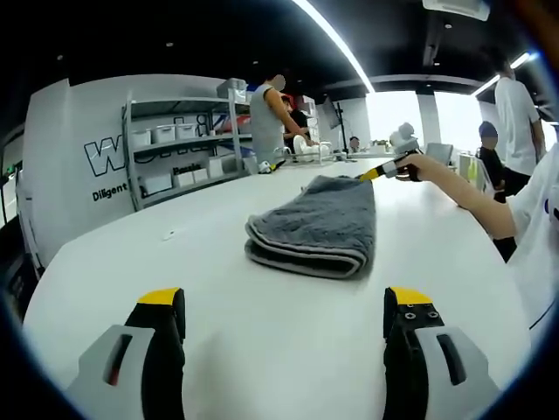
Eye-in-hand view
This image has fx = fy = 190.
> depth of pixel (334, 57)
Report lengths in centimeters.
Roughly 292.6 centimeters.
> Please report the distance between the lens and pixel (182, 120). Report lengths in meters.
Around 2.334 meters.
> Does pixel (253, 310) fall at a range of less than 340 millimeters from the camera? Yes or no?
Yes.
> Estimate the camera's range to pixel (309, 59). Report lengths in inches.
Close to 117.5 inches.
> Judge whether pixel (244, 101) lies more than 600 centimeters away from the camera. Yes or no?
No.
